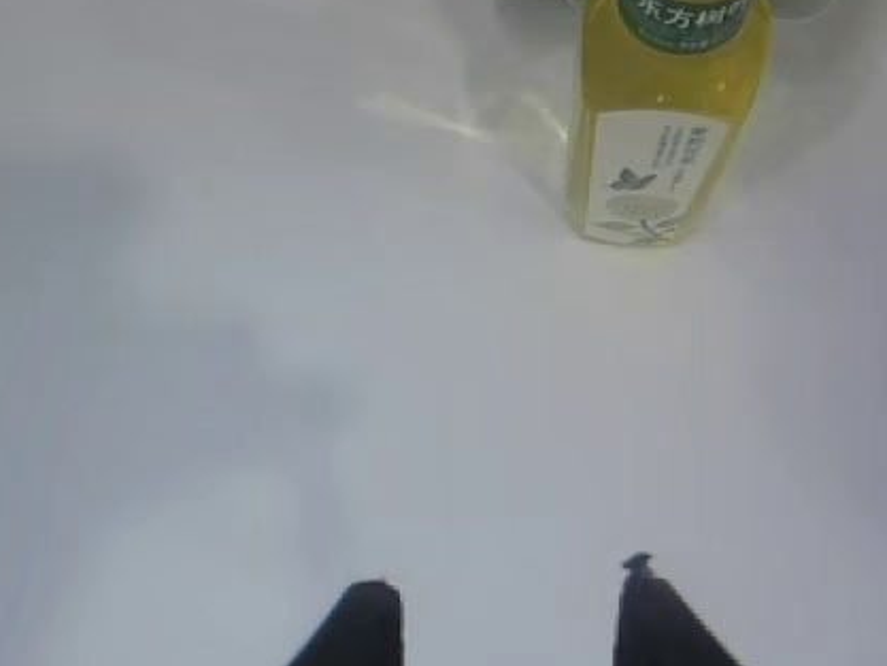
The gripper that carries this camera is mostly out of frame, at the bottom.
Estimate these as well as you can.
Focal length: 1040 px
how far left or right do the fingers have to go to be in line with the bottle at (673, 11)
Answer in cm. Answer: right by 5.0 centimeters
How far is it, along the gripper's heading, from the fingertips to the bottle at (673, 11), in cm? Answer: around 22.2 centimeters
